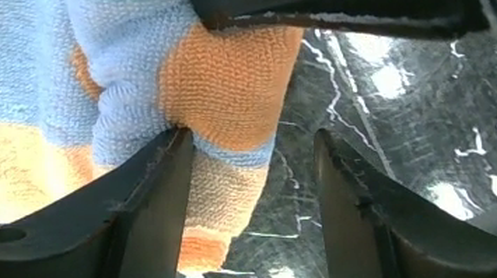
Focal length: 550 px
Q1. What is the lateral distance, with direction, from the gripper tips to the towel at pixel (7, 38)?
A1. Around 6.5 cm left.

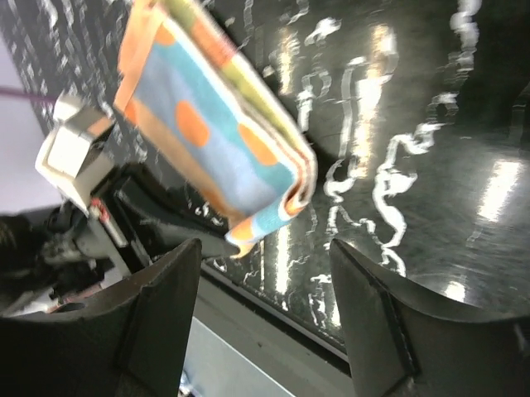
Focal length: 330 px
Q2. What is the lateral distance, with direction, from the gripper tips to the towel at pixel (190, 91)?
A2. Around 6.4 cm left.

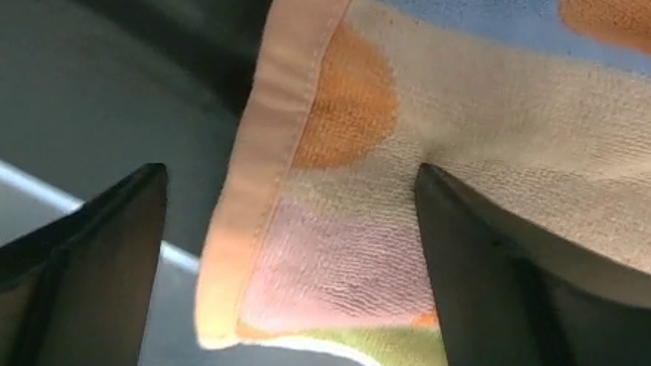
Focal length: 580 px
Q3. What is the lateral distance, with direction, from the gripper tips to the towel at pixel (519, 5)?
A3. Around 5.1 cm right.

